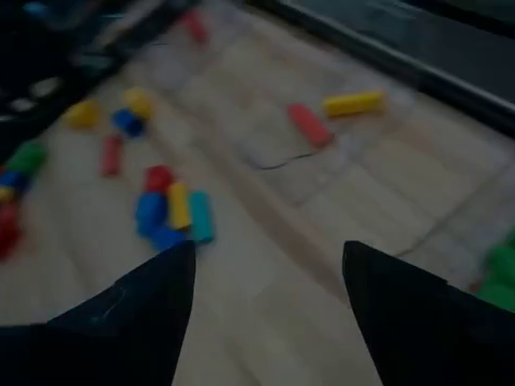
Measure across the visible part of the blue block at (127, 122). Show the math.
Actual span ≈ 5.3 cm
Edges: (116, 113), (140, 132)
Apparent span = √((140 − 116)² + (132 − 113)²) = 31 px
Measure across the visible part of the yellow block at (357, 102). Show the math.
Actual span ≈ 7.3 cm
Edges: (324, 108), (382, 99)
Apparent span = √((382 − 324)² + (108 − 99)²) = 59 px
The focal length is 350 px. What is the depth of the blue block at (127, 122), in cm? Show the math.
Distance from the camera = focal length × actual span / apparent span = 350 × 5.3 / 31 = 59.8 cm
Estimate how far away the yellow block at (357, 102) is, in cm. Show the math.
Distance from the camera = focal length × actual span / apparent span = 350 × 7.3 / 59 = 43.3 cm
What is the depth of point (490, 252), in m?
0.334
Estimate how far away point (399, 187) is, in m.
0.403
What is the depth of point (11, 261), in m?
0.574
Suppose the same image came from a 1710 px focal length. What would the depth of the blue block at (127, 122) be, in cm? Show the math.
Distance from the camera = focal length × actual span / apparent span = 1710 × 5.3 / 31 = 292.4 cm
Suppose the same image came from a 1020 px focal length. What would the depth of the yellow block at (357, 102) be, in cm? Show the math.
Distance from the camera = focal length × actual span / apparent span = 1020 × 7.3 / 59 = 126.2 cm
